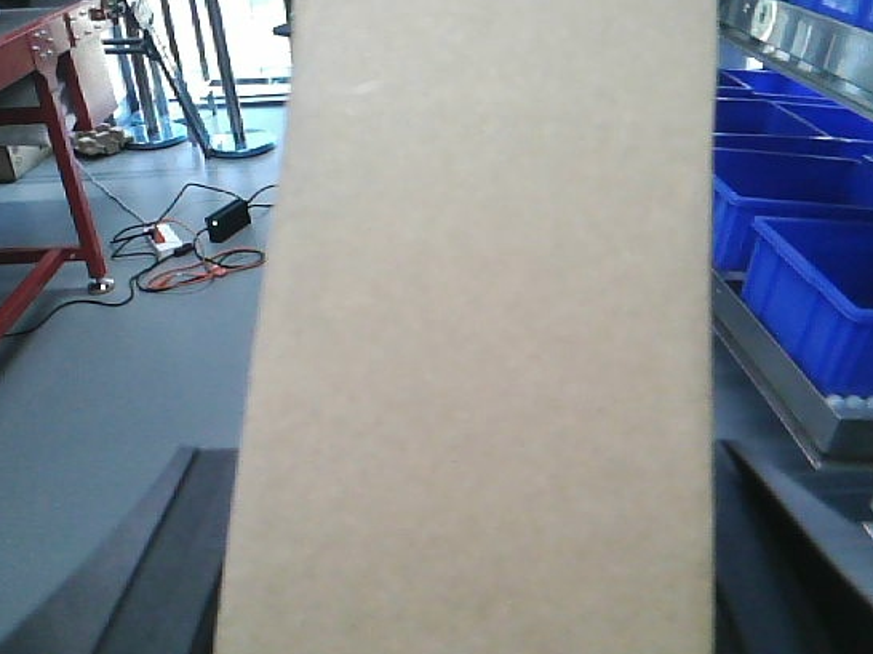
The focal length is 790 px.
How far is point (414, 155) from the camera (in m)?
0.08
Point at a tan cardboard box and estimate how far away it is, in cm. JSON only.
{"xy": [488, 325], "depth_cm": 7.9}
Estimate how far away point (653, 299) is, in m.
0.08
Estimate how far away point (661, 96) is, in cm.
8.4
